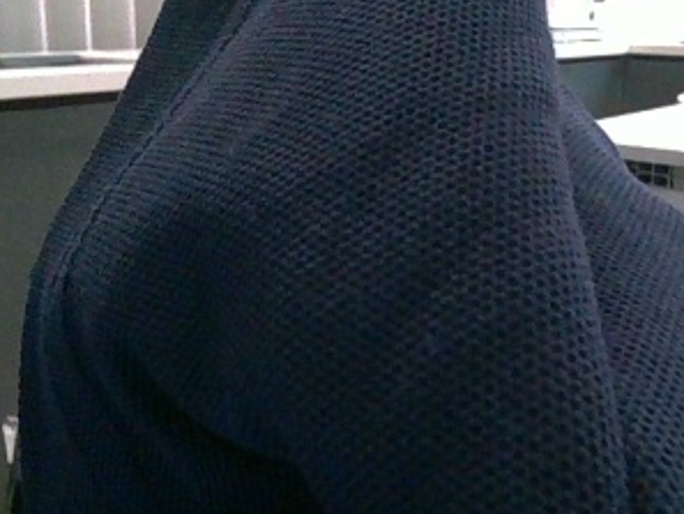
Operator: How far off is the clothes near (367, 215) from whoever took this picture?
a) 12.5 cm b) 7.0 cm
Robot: b)
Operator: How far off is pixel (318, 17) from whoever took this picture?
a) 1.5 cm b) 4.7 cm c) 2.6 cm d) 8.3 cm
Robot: d)
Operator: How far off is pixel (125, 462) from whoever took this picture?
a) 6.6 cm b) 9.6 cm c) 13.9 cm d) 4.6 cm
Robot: b)
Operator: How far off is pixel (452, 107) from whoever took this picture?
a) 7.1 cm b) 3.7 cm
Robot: a)
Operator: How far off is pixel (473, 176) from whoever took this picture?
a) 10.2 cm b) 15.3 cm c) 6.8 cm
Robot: c)
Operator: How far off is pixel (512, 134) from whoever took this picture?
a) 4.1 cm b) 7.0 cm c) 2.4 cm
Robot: b)
